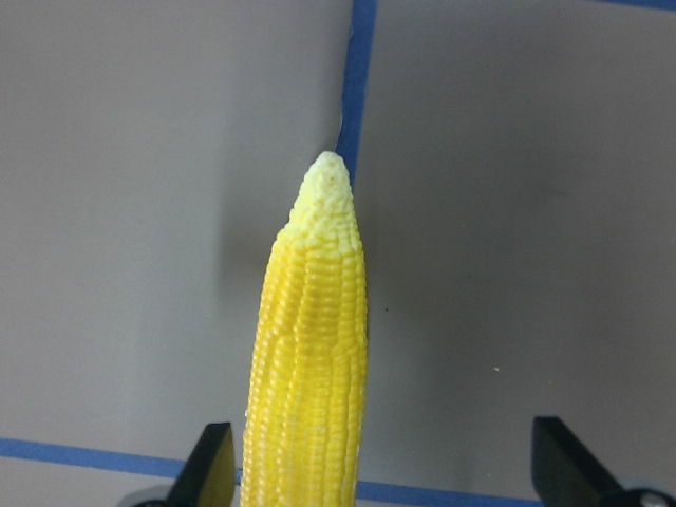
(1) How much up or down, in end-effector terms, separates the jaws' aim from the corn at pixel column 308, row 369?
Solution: up 1.3 centimeters
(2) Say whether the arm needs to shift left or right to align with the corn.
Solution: left
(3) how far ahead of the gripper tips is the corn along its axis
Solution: about 2.3 centimeters
